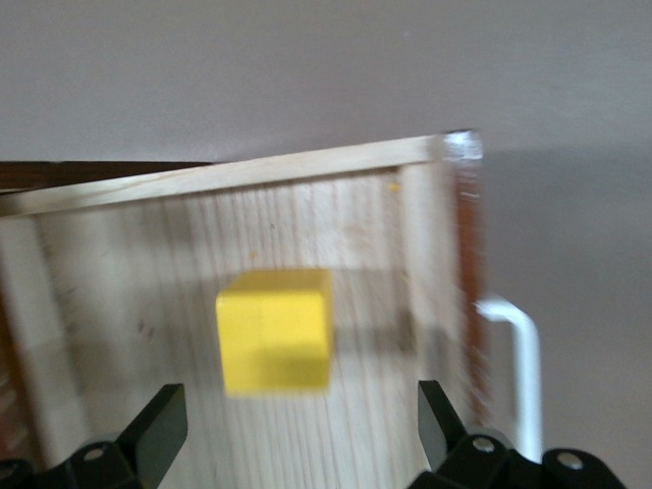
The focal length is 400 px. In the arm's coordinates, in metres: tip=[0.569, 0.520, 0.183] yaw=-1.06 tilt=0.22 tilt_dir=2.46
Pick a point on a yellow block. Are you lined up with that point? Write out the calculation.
Yellow block: at (276, 330)
Spot straight below the gripper: (307, 379)
Gap right in the image ~ -0.013 m
Gap up in the image ~ 0.022 m
Image right, in the arm's axes = (cos(yaw), sin(yaw)) = (cos(-1.06), sin(-1.06)) = (0.489, -0.872)
Image up, in the arm's axes = (-sin(yaw), cos(yaw)) = (0.872, 0.489)
Move = gap right * image right + gap up * image up = -0.013 * (0.489, -0.872) + 0.022 * (0.872, 0.489) = (0.013, 0.022) m
Target = tip + move = (0.569, 0.520) + (0.013, 0.022) = (0.582, 0.542) m
Distance to move = sqrt(0.013**2 + 0.022**2) = 0.026 m
Lined up (within 0.02 m)? 0.026 >= 0.02, so no
